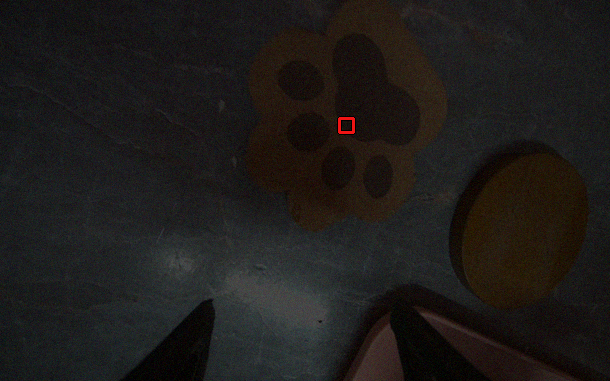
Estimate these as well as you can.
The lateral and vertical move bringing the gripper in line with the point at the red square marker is 0.028 m right and 0.061 m up.
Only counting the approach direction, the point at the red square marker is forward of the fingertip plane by 0.072 m.
